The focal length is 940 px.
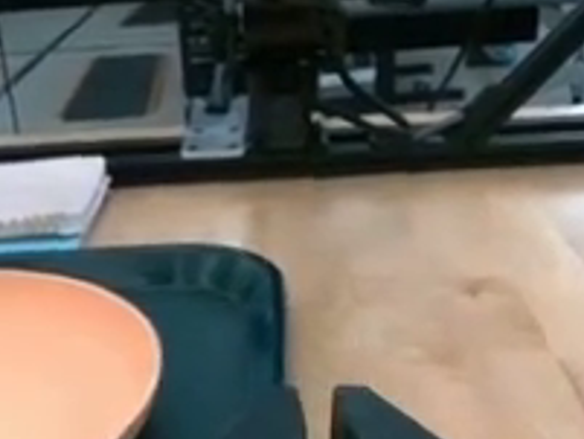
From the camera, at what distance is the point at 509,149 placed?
74.1 centimetres

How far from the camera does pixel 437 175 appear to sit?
2.418ft

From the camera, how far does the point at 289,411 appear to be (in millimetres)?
97

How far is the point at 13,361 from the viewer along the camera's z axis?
0.457 m

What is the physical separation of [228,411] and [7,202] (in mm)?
313

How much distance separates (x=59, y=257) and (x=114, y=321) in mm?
132

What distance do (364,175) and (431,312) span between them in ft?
0.806

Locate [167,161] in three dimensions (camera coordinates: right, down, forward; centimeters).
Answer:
(-10.0, -4.5, 74.6)

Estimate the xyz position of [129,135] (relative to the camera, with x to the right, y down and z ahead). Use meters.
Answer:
(-0.142, -0.072, 0.812)

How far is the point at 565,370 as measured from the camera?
450mm

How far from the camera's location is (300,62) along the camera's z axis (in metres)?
0.739

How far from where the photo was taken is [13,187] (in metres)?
0.693

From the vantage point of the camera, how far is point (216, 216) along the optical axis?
67.0 cm

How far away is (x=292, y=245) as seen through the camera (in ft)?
2.019

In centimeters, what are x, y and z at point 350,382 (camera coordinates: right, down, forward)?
(2.7, 7.8, 45.0)
